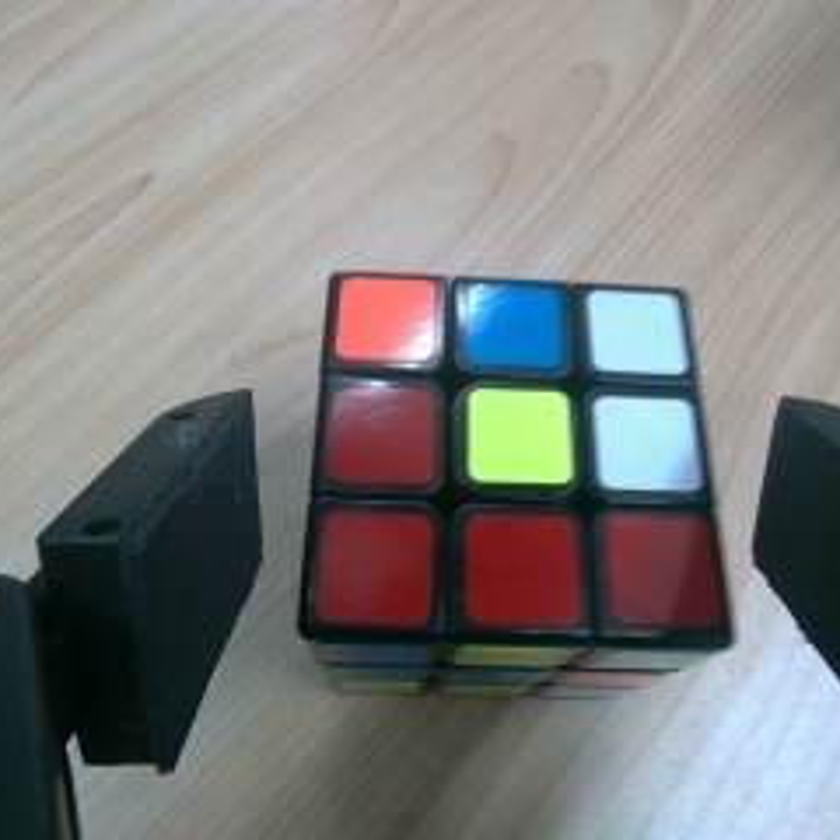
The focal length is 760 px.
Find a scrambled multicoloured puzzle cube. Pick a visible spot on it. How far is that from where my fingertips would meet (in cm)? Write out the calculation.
Where the fingertips would meet: pixel (505, 471), depth ≈ 11.4 cm
Scrambled multicoloured puzzle cube: pixel (516, 575), depth ≈ 9.8 cm
Forward = object depth - fingertip depth = 9.8 - 11.4 = -1.6 cm
Right of the fingertips ≈ 0.0 cm
Down from the fingertips ≈ 1.2 cm
Distance = √(forward² + right² + down²) = √((-1.6)² + 0.0² + 1.2²) = 2.0 cm
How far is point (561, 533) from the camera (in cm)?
10.0
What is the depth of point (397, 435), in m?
0.105
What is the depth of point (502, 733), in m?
0.142
